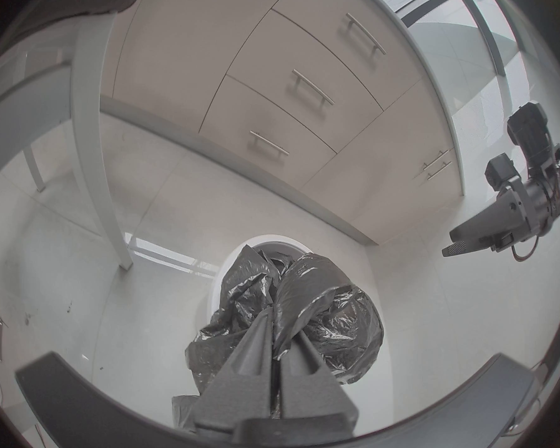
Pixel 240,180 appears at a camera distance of 678 mm.
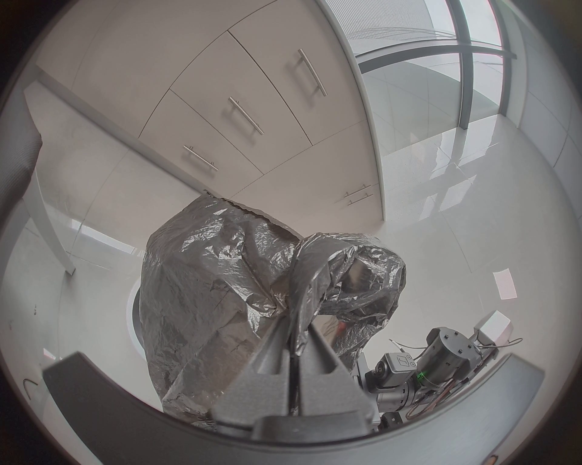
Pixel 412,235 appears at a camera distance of 899 mm.
